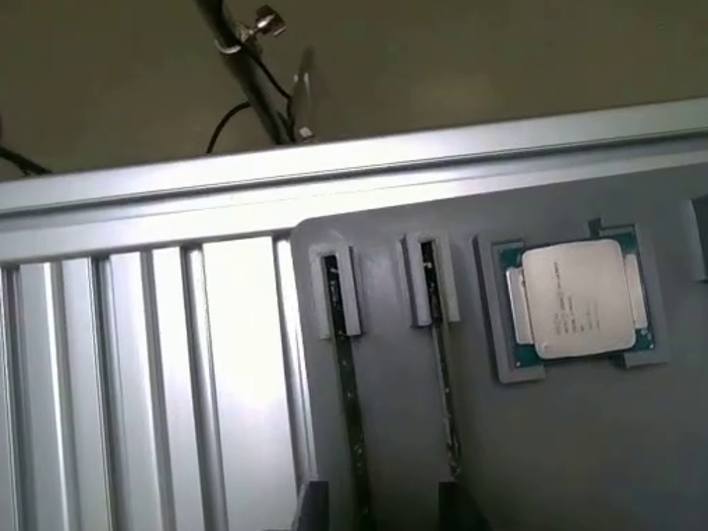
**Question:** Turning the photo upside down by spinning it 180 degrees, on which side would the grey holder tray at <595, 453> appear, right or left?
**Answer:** left

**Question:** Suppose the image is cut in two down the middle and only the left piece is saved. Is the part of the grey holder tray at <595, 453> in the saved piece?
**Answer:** no

